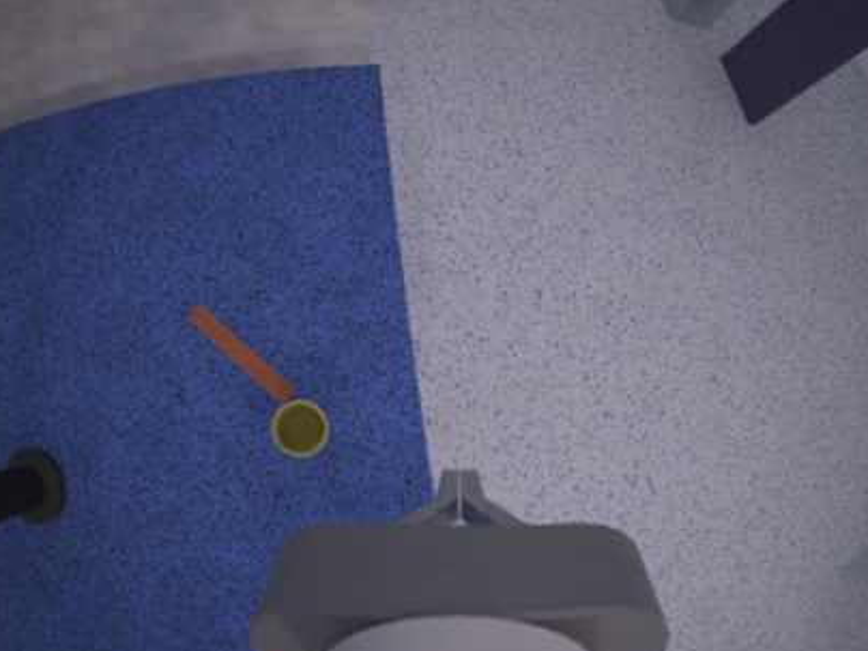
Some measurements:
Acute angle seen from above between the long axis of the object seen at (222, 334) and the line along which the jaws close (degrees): 38°
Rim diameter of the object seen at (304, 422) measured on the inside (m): 0.05 meters
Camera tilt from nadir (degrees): 15°
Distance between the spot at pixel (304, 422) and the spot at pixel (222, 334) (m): 0.13 meters
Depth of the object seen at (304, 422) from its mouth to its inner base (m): 0.04 meters
